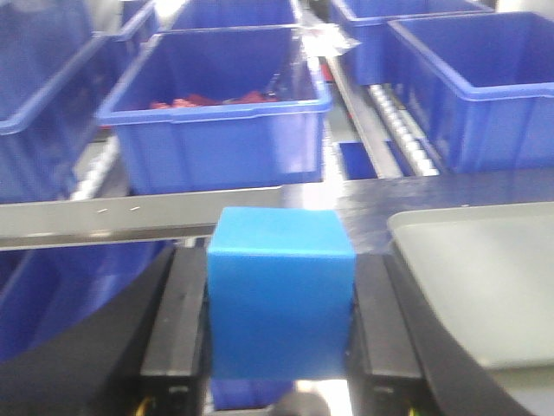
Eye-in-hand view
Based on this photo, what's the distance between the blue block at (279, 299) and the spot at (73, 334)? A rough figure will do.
0.04 m
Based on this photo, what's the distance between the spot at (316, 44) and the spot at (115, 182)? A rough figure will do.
0.46 m
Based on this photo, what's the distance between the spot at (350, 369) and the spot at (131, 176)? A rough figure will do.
0.63 m
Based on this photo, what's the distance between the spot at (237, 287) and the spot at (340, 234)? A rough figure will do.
0.03 m
